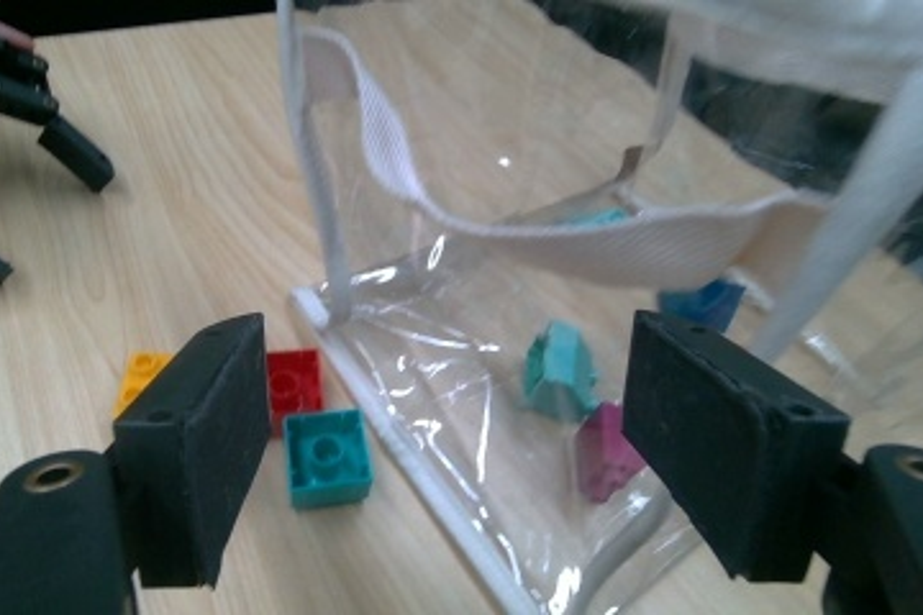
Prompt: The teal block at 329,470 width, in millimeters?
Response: 31 millimeters

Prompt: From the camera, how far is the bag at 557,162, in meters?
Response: 0.397 meters

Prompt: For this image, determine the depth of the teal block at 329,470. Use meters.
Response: 0.215 meters

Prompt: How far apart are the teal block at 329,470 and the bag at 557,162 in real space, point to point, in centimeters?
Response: 28.3 centimeters

